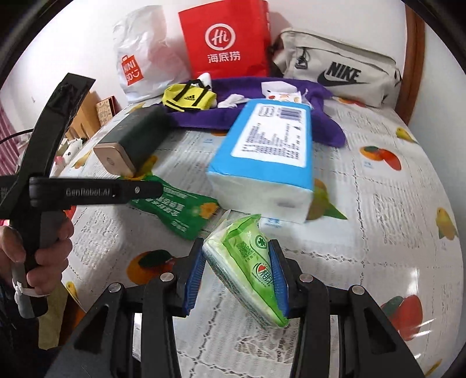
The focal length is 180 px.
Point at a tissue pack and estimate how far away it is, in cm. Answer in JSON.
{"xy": [259, 171], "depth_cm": 14.0}
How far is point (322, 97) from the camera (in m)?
0.272
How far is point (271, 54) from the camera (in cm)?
38.6
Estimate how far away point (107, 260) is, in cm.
16.1
